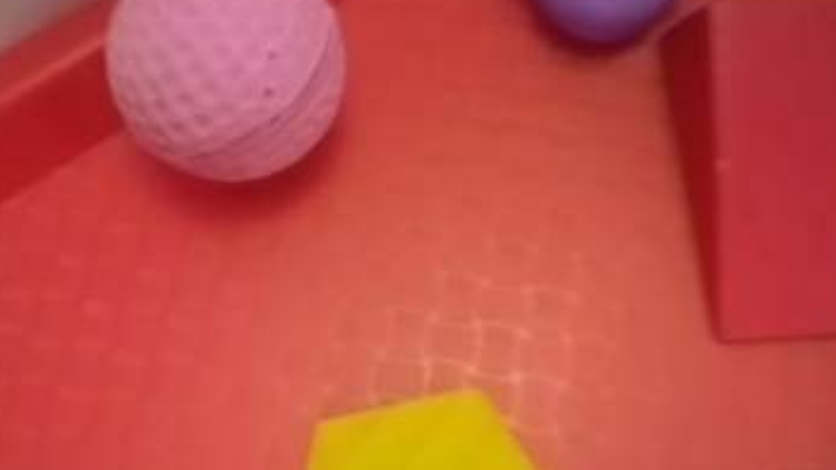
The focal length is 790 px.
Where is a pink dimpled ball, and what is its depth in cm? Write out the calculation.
Position in the image: (226, 61)
Endpoints: (106, 62), (346, 62)
Size in the image = 346 − 106 = 240 px
Real size ≈ 3.7 cm
Distance from the camera = focal length × real size ÷ size in the image = 790 × 3.7 ÷ 240 = 12.2 cm
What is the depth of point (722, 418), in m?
0.141
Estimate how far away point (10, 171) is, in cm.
14.4
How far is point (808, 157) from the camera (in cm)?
13.7
